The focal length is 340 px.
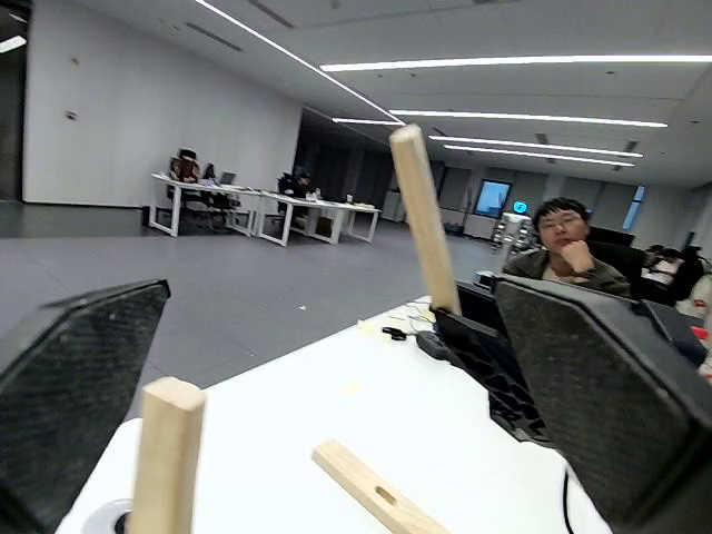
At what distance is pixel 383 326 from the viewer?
1036mm

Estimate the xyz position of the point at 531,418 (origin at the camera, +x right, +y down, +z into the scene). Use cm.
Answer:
(8.8, 6.8, 16.5)

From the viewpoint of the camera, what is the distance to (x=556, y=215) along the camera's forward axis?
1.307 metres

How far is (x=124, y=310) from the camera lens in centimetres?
7.7

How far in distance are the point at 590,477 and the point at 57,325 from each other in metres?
0.099

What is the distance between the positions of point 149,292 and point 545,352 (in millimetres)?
95

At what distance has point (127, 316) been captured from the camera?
0.257 ft

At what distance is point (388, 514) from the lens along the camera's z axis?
41.4 cm

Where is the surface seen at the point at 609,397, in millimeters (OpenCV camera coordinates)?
(43, 19, 56)

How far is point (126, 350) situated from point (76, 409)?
0.019 m

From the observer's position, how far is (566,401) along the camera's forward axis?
6.6cm

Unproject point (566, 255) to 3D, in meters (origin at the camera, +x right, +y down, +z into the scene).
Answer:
(0.818, -0.096, 1.284)

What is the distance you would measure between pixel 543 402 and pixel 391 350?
81.0 cm

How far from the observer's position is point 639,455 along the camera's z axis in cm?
5.1

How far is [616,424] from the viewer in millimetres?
55

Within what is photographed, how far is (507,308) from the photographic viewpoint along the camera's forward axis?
0.286 feet

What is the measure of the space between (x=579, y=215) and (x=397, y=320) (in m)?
0.823

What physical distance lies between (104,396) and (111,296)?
0.069 feet
